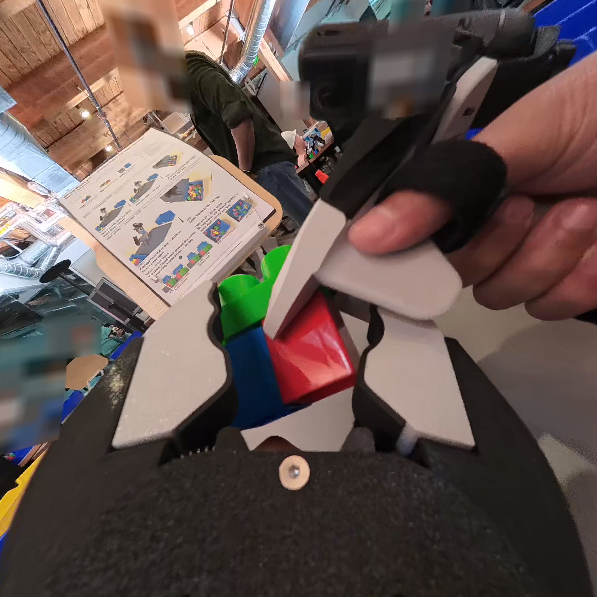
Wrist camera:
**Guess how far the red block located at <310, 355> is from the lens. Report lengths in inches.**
Its depth is about 4.0 in.

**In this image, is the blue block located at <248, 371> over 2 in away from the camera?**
Yes.

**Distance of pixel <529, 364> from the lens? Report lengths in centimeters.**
15.6 cm or so.

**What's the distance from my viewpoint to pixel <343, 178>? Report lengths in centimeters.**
8.9 cm.

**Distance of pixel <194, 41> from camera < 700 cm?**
Yes.

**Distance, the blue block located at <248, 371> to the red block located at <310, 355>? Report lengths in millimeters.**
My estimate is 31 mm.

